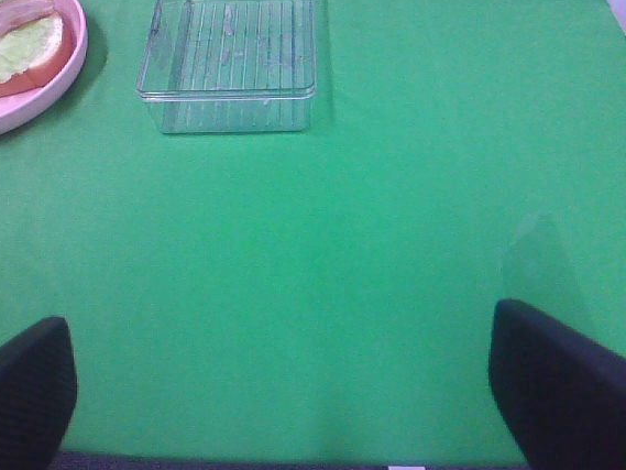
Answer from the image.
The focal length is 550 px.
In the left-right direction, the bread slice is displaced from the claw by 17.6 cm left.
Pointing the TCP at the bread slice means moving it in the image up.
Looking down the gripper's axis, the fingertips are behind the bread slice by 37.6 cm.
